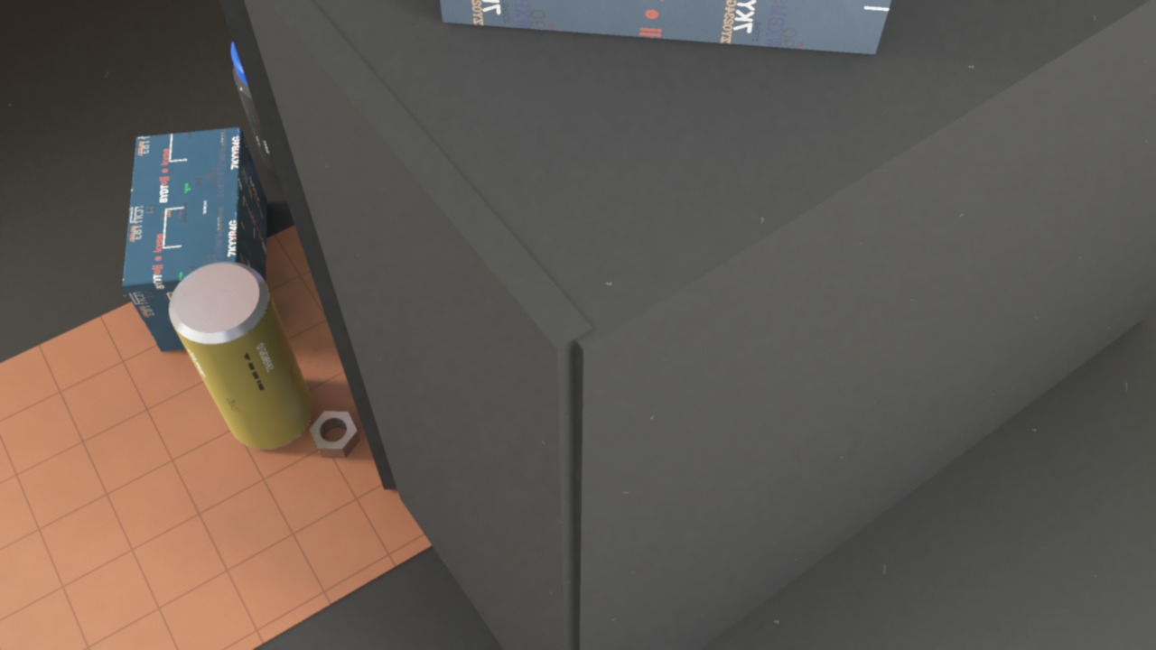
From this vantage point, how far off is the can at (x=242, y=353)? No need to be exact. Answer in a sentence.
The distance between the lens and the can at (x=242, y=353) is 622 millimeters.
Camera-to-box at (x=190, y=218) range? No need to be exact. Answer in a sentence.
By my estimate, the box at (x=190, y=218) is 717 millimeters from the camera.
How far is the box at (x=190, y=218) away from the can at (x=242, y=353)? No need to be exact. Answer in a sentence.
Measured point to point, the box at (x=190, y=218) and the can at (x=242, y=353) are 139 millimeters apart.
